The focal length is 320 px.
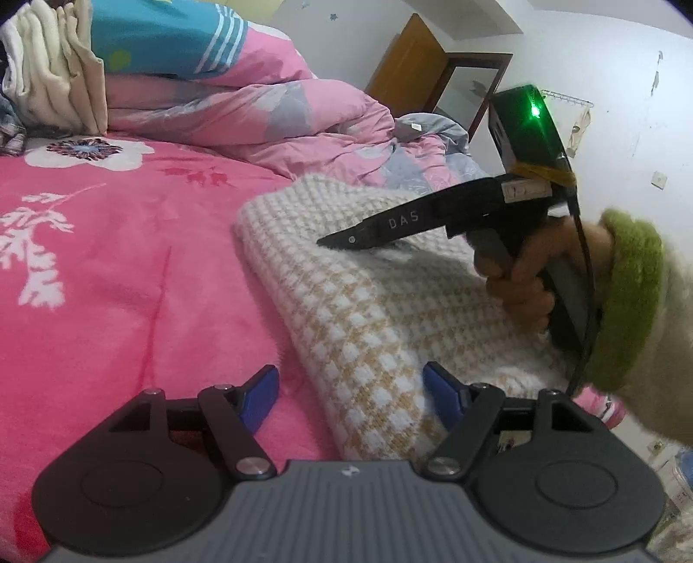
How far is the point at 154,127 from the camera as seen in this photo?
50.5cm

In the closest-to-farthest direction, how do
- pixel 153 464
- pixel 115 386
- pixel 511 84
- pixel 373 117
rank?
pixel 153 464 < pixel 115 386 < pixel 373 117 < pixel 511 84

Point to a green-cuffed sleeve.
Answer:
(624, 303)

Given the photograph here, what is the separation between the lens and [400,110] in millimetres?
2551

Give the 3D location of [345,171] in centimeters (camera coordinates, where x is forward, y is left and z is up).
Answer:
(75.5, 0.7, 30.6)

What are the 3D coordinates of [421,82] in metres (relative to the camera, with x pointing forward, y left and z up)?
(2.454, -0.677, 1.973)

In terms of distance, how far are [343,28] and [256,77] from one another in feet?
7.345

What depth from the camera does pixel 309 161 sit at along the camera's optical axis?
729 millimetres

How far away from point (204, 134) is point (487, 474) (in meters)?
0.754

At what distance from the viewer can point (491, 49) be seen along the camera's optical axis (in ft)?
6.594

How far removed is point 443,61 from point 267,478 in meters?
3.410

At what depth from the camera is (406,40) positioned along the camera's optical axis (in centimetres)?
201.7

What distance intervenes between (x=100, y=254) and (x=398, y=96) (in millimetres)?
2902

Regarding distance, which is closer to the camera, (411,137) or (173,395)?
(173,395)

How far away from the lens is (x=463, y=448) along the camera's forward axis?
0.217ft

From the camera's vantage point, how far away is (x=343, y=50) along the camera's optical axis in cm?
213.0

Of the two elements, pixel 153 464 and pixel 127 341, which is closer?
pixel 153 464

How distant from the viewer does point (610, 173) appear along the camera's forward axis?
1.276 meters
